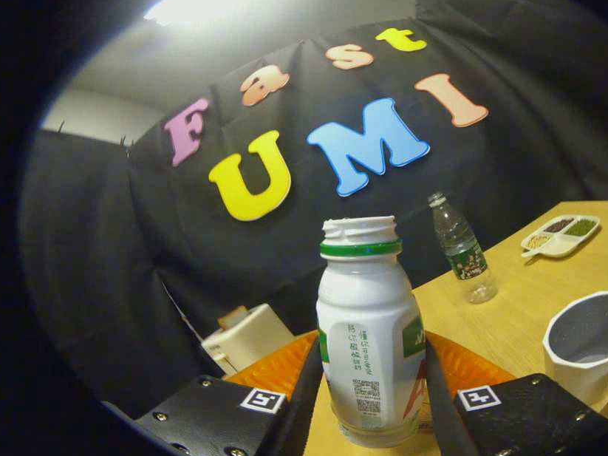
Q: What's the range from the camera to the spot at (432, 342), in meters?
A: That's 0.100 m.
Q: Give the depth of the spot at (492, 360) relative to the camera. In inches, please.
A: Looks like 5.7 in.
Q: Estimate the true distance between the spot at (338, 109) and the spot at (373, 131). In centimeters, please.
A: Just about 17.8 cm.
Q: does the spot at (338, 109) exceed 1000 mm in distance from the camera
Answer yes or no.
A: No
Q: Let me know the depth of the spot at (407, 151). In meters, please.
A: 0.705 m, roughly.
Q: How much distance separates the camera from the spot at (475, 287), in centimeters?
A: 28.2 cm.
